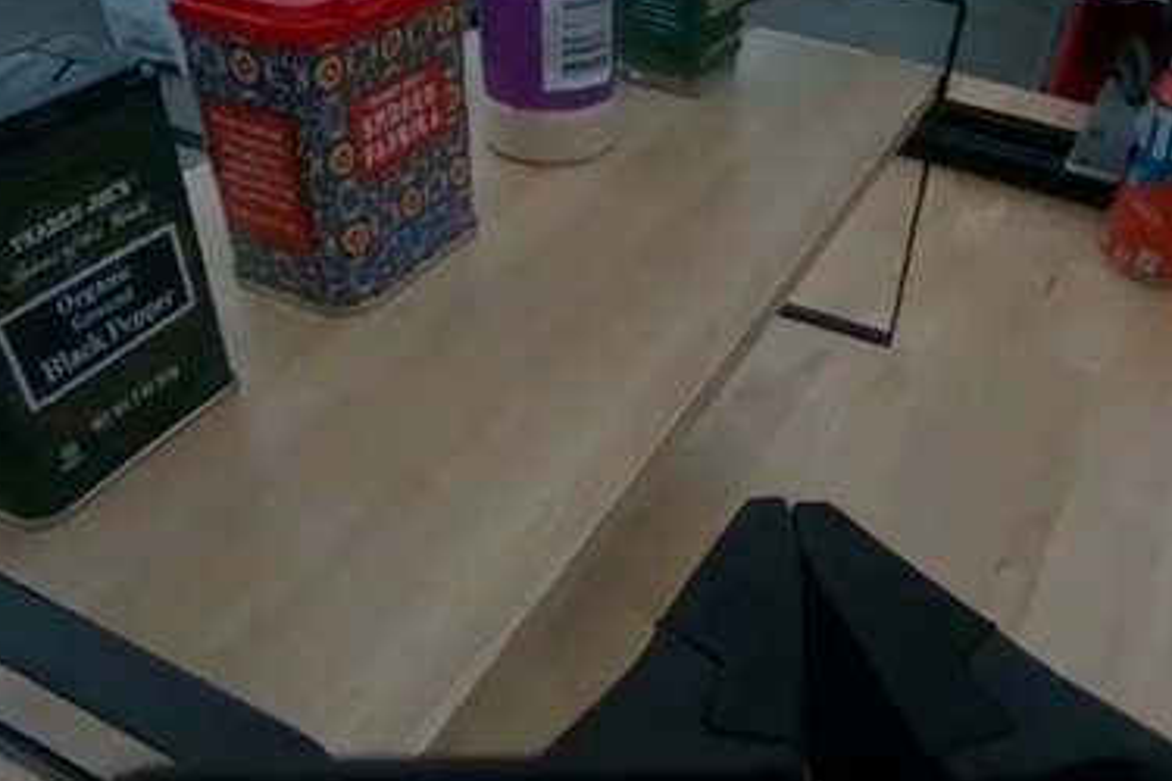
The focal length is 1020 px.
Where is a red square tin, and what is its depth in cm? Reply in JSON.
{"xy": [329, 114], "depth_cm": 24.1}
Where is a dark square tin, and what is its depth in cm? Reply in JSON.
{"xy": [7, 276], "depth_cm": 18.2}
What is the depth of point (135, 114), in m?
0.199
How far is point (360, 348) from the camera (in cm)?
26.3
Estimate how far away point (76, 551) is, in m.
0.204
